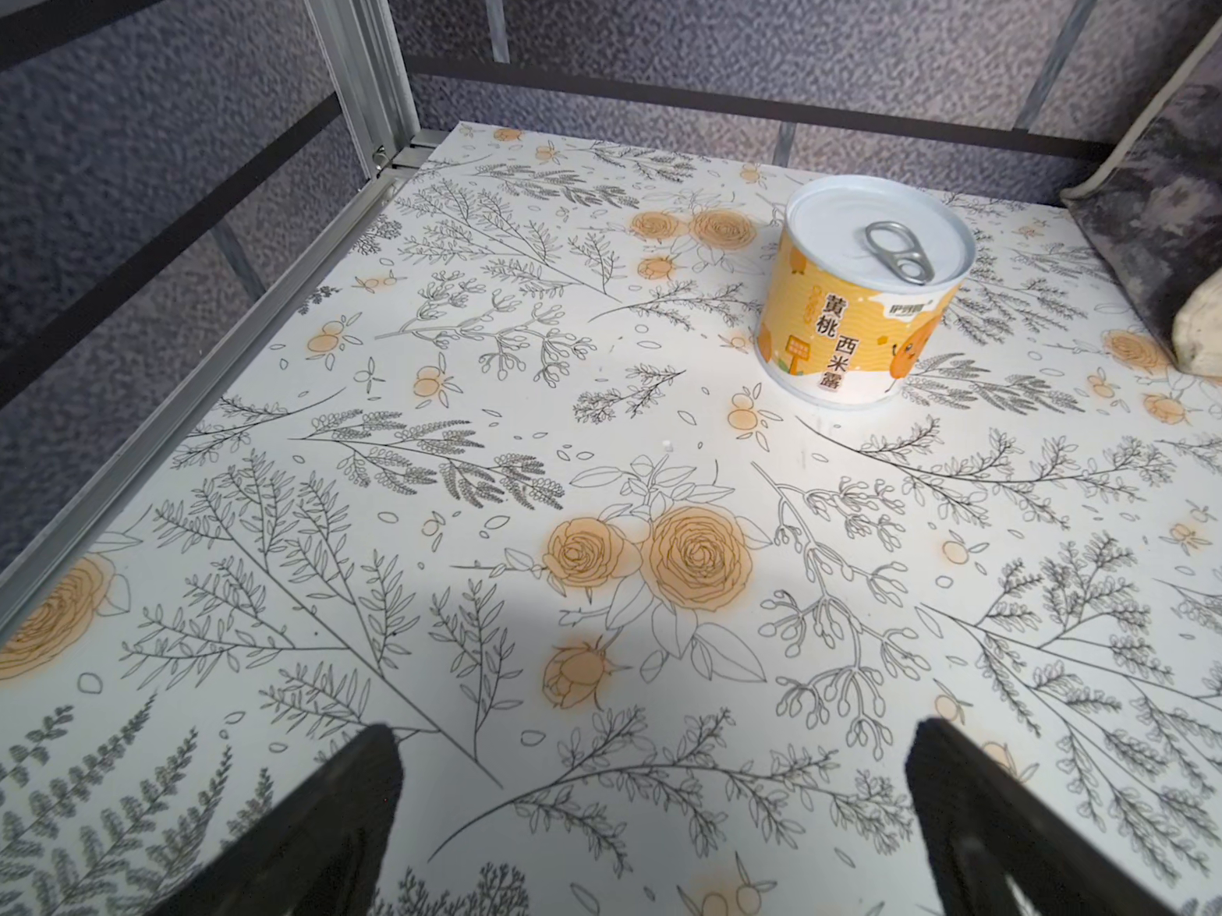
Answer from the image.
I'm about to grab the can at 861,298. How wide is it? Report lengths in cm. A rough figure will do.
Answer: Roughly 7 centimeters.
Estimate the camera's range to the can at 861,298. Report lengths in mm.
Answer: Depth: 196 millimeters.
